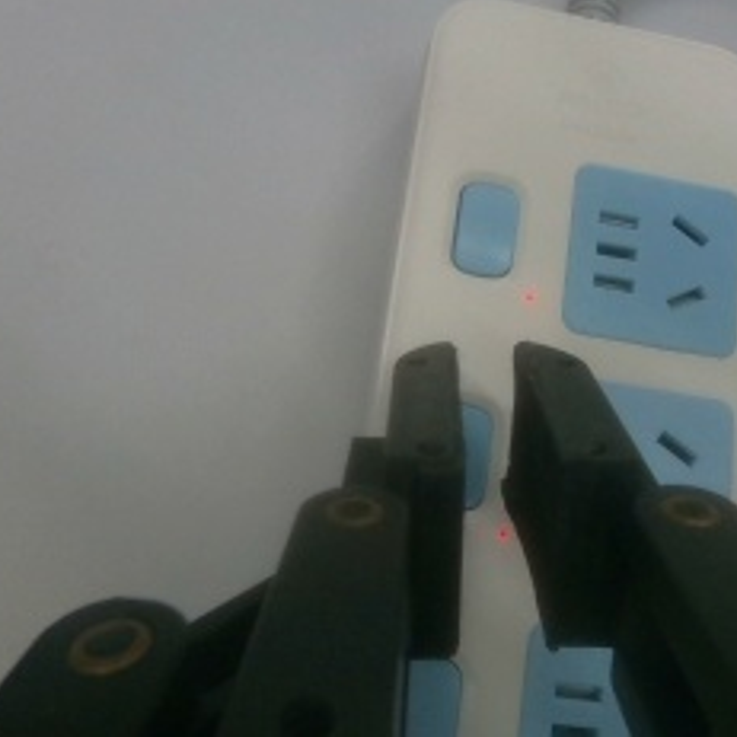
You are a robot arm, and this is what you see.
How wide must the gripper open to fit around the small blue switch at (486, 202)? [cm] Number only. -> 1.1
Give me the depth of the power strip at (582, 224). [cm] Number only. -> 13.3
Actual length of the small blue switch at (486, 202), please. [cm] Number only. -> 1.8
